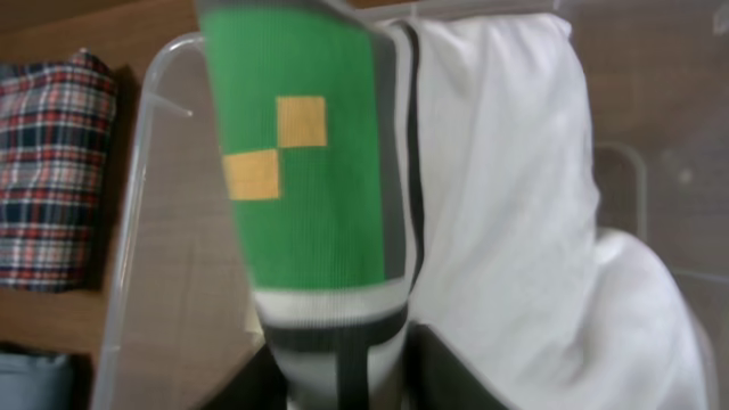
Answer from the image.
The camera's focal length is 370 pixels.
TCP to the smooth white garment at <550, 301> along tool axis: 102 mm
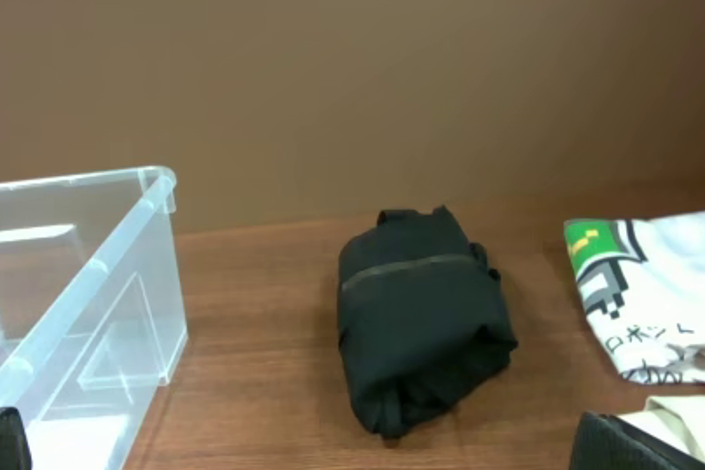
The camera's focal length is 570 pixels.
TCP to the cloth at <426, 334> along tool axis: 196 mm
